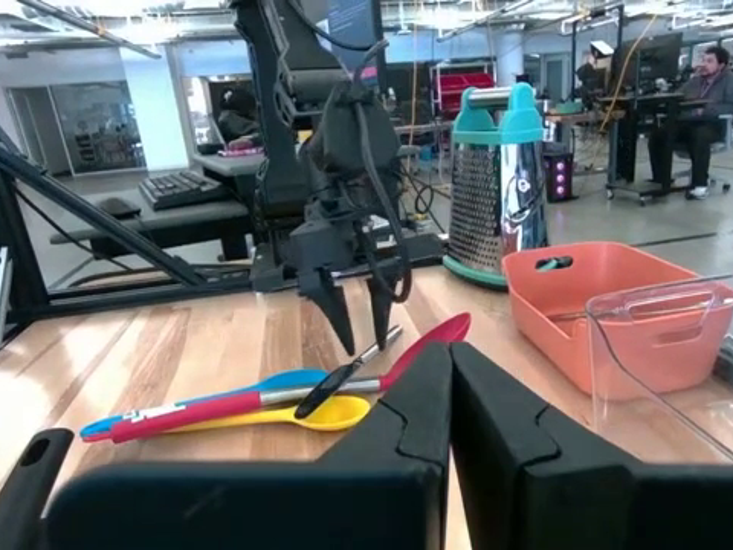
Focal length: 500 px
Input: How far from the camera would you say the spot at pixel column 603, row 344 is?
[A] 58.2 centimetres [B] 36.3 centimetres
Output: [B] 36.3 centimetres
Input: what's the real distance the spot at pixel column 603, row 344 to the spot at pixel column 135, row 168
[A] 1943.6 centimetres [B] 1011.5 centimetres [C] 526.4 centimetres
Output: [C] 526.4 centimetres
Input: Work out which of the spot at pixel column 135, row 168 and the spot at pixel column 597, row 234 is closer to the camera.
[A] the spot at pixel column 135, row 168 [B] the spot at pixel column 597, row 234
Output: [B] the spot at pixel column 597, row 234
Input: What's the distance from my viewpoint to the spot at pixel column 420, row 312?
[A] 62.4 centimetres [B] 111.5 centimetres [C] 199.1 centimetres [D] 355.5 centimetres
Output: [A] 62.4 centimetres
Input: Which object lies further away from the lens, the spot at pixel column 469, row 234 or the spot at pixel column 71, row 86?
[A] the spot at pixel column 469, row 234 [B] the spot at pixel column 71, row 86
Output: [B] the spot at pixel column 71, row 86
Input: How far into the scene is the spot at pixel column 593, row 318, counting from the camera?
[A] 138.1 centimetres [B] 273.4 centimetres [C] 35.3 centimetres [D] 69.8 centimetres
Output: [C] 35.3 centimetres
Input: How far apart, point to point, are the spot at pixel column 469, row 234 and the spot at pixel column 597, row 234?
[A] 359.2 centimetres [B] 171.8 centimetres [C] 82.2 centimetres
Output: [A] 359.2 centimetres
